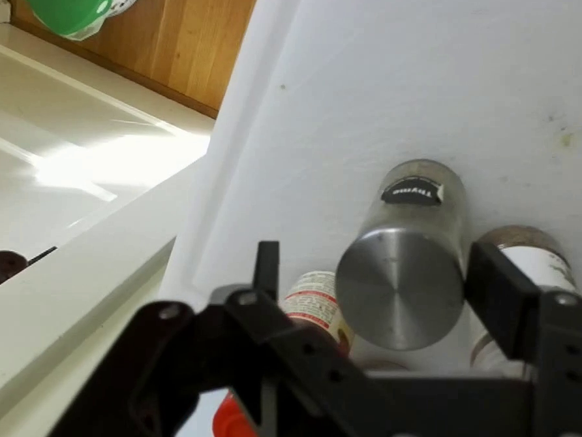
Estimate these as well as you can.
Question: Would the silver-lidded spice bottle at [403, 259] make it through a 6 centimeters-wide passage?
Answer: Yep

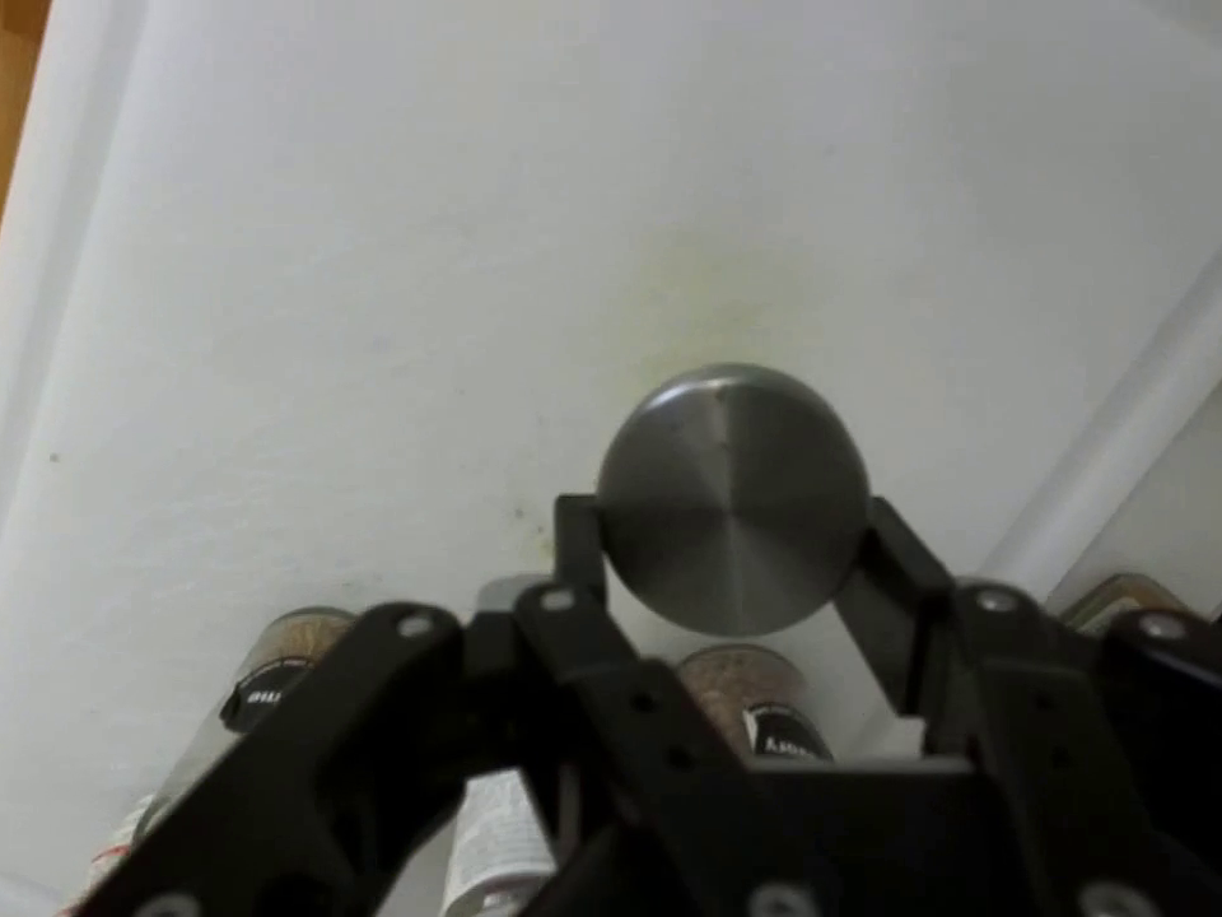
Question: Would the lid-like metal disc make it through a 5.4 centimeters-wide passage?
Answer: Yep

